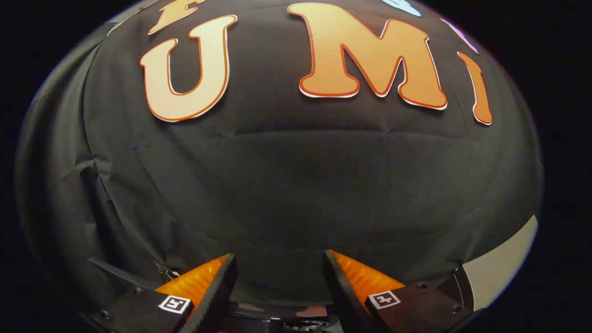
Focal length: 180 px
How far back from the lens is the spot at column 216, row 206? 0.486 m
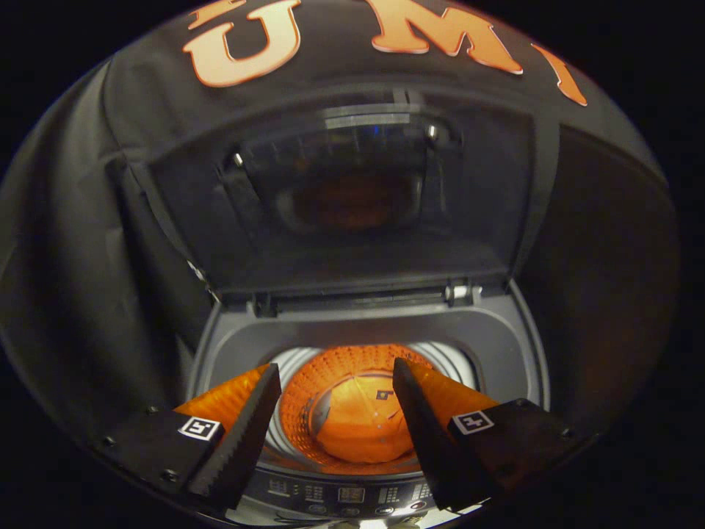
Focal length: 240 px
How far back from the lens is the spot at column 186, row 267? 0.654 m
